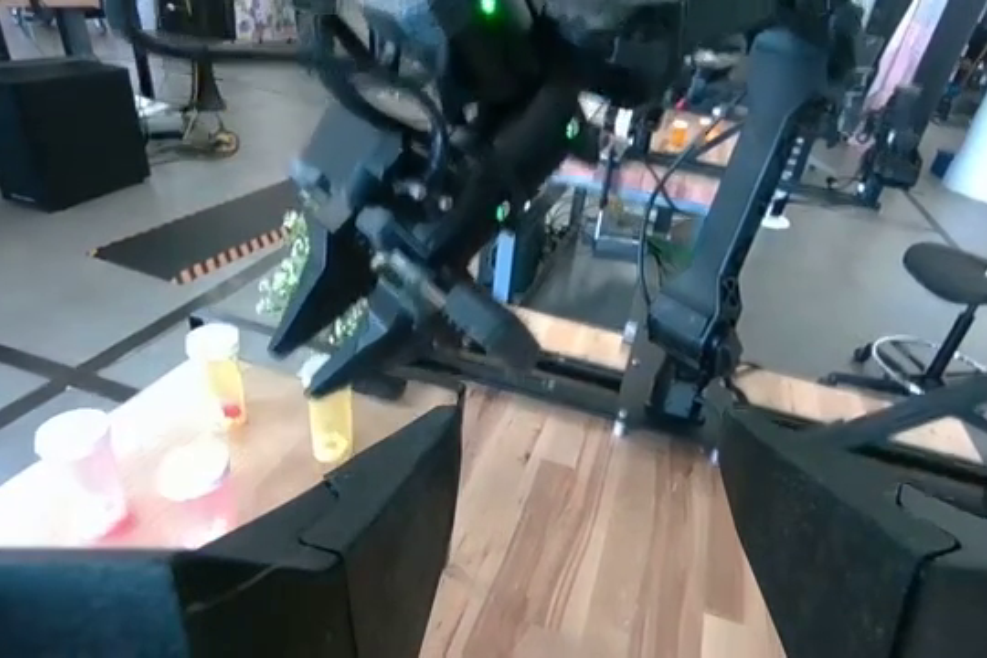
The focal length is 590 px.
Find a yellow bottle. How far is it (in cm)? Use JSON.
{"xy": [212, 340], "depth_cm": 34.0}
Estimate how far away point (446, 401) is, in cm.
63.9
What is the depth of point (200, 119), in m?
3.79
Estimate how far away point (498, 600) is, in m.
0.45
